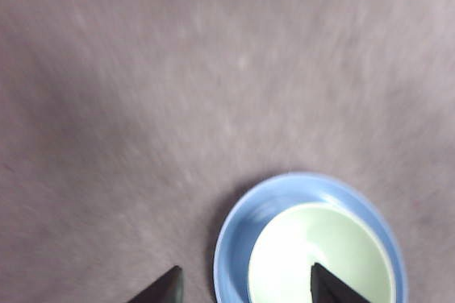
Please estimate how far the bowl at (286, 259) lies ahead of the gripper tips along its pointing axis. Use m. No need to be exact.
0.22
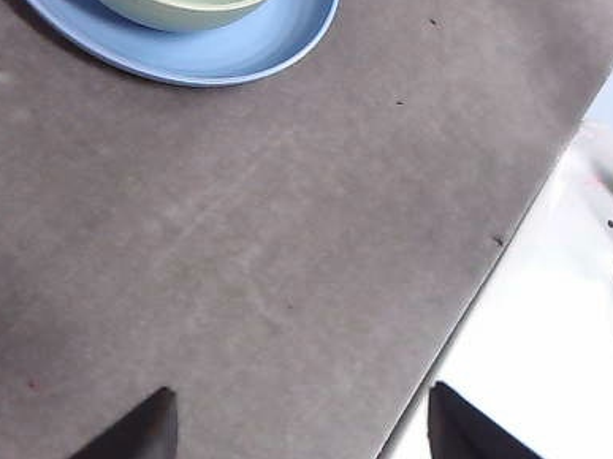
Please estimate how far the blue plate at (263, 30) lies ahead of the gripper tips along its pointing axis. Use m. No need to be exact.
0.34
